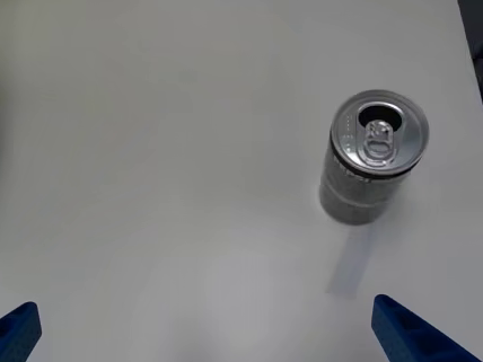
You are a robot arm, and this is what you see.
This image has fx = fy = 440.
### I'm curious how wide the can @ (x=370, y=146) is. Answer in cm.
about 4.7 cm

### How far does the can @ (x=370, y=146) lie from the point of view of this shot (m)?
about 0.244 m

